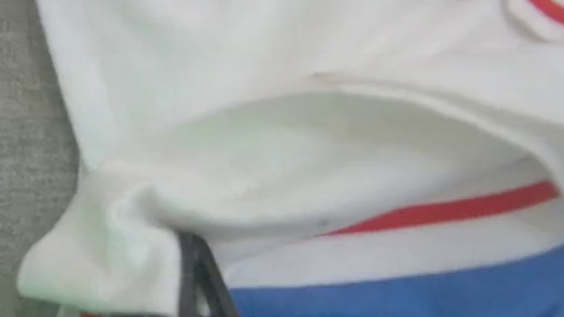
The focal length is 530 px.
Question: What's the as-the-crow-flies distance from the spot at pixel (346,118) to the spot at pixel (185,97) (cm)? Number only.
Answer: 3.1

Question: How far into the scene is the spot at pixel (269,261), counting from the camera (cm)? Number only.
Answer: 10.4

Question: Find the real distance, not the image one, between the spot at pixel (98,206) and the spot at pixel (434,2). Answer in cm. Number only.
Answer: 8.4

